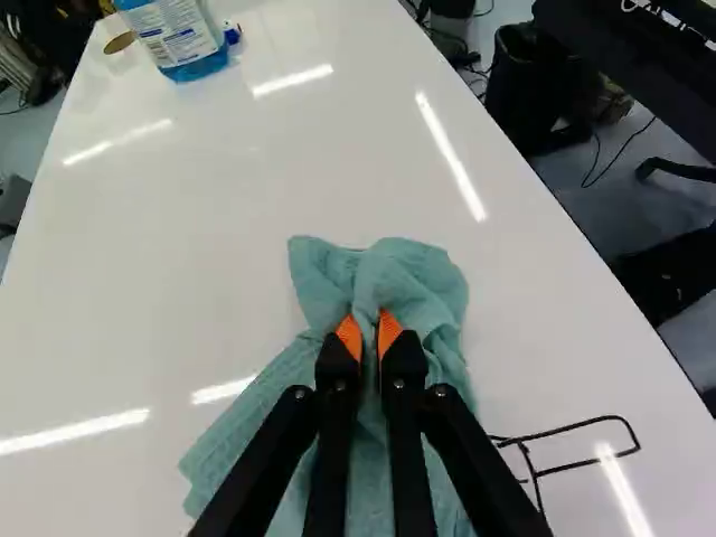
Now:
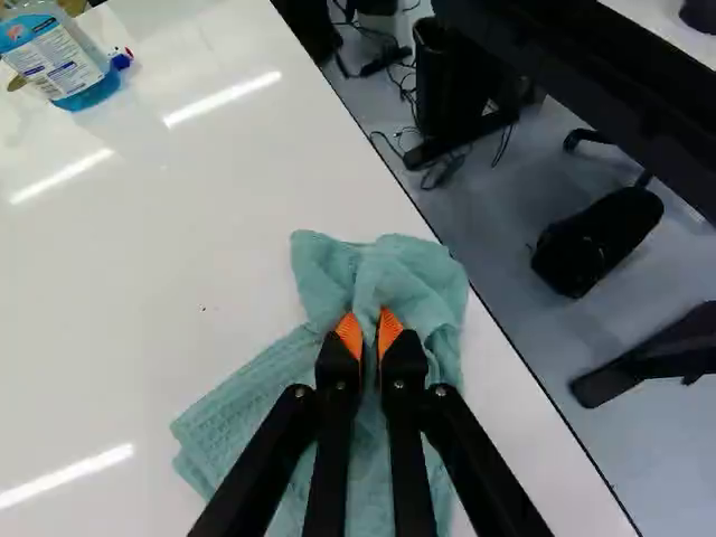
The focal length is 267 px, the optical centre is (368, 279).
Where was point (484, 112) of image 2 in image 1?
[554, 128]
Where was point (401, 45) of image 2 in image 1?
[470, 50]
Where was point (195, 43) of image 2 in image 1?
[308, 26]
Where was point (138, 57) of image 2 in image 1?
[246, 34]
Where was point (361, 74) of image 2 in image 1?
hidden
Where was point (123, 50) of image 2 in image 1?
[234, 26]
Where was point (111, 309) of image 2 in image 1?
[229, 299]
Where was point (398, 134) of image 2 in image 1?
hidden
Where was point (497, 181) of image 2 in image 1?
[560, 202]
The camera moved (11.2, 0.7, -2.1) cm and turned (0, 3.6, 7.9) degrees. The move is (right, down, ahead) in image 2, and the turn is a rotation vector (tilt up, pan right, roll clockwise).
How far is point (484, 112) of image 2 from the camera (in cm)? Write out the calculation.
Same point in image 1: (554, 128)
Lens distortion: small
Without the rotation = (554, 128) rotated by (0, -3.6, -7.9) degrees = (509, 112)
Parallax in x = 509 - 484 = 25 px
Pixels from centre = 509 - 368 = 141 px
Depth = (focal length · move right - pixels from centre · move ahead) / parallax = (267 · 11.2 - 141 · (-2.1)) / 25 = (2990.4 - (-296.1)) / 25 = 3286.5 / 25 = 131.5 cm
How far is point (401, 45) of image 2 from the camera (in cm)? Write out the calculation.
Same point in image 1: (470, 50)
Lens distortion: small
Without the rotation = (470, 50) rotated by (0, -3.6, -7.9) degrees = (420, 44)
Parallax in x = 420 - 401 = 19 px
Pixels from centre = 420 - 368 = 52 px
Depth = (focal length · move right - pixels from centre · move ahead) / parallax = (267 · 11.2 - 52 · (-2.1)) / 19 = (2990.4 - (-109.2)) / 19 = 3099.6 / 19 = 163.1 cm
